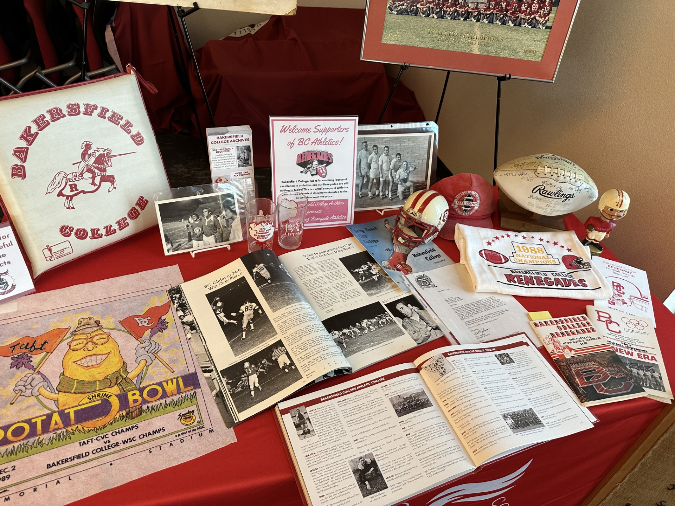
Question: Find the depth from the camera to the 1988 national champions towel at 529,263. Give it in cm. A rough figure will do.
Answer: 118 cm

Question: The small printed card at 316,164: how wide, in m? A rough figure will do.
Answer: 0.20 m

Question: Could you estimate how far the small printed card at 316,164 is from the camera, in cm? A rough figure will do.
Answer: 122 cm

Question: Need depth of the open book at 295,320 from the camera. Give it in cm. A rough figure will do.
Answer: 98 cm

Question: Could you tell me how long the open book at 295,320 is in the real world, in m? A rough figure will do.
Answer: 0.43 m

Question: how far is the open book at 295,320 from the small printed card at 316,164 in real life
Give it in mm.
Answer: 397 mm

